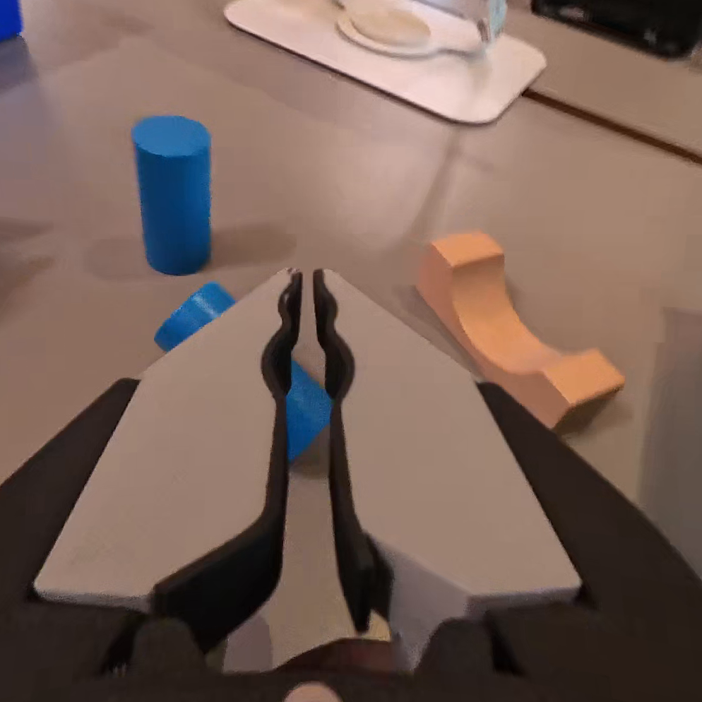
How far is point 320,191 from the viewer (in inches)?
12.04

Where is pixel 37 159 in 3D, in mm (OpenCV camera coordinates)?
(-163, -100, 278)

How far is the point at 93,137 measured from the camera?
0.30 meters

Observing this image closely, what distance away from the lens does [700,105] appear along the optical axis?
18.47 inches

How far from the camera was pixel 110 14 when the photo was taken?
393 millimetres

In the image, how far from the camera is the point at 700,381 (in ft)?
0.88

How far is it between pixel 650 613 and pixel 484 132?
362 mm

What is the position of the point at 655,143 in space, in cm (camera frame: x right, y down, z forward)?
(21.3, -14.8, 41.3)

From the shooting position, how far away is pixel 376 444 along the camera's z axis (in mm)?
85

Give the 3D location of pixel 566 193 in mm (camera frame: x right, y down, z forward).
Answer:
(127, -96, 349)

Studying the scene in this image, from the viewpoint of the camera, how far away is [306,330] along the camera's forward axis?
242 mm

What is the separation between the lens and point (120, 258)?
0.812 feet

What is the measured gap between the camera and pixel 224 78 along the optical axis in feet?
1.20
